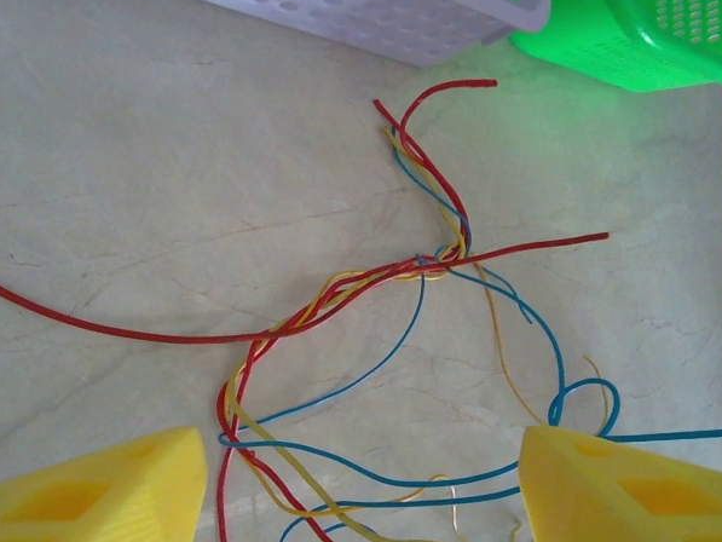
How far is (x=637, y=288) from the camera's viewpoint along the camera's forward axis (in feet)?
1.386

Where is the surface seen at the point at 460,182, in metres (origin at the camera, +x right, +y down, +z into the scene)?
(0.064, -0.057, 0.307)

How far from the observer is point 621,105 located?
41.9 cm

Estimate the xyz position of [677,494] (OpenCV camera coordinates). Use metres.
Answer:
(0.047, 0.033, 0.070)

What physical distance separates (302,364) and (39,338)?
11.5cm

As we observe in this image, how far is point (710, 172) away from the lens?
1.690ft

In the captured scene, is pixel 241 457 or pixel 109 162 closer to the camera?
pixel 109 162

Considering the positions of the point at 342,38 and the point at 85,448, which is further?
the point at 342,38

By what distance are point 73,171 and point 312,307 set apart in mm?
121

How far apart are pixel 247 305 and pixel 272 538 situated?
115 millimetres

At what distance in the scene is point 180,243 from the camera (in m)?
0.212

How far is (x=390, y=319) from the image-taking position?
0.273 m

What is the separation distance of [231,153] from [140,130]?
0.040m

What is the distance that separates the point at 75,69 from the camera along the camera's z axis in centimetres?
19.2

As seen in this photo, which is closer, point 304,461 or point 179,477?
point 179,477

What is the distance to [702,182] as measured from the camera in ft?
1.650

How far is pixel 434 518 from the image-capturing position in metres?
0.284

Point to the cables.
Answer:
(341, 295)
